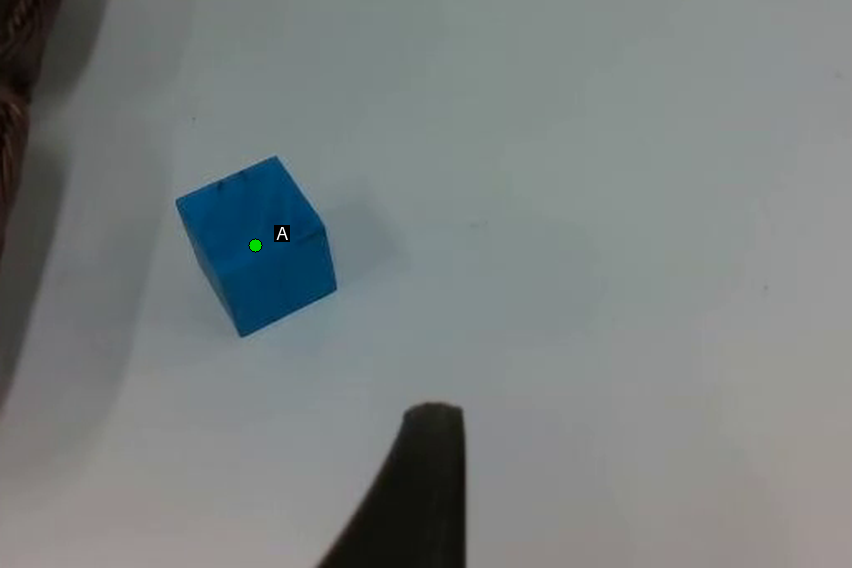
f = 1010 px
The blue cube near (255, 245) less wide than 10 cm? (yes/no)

yes

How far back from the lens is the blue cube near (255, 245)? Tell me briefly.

About 42.3 cm.

